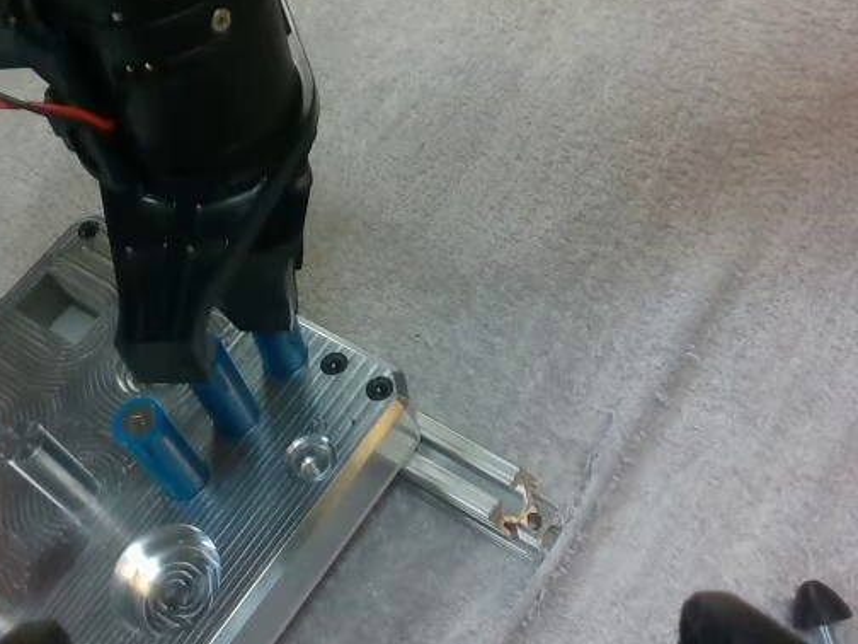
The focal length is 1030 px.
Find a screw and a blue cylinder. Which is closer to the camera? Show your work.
Screw: at (334, 362), depth ≈ 39.8 cm
Blue cylinder: at (145, 428), depth ≈ 34.6 cm
Depths: 34.6 < 39.8
Closer to the camera: blue cylinder
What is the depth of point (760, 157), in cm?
47.1
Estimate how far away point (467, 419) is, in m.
0.437
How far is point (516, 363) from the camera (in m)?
0.446
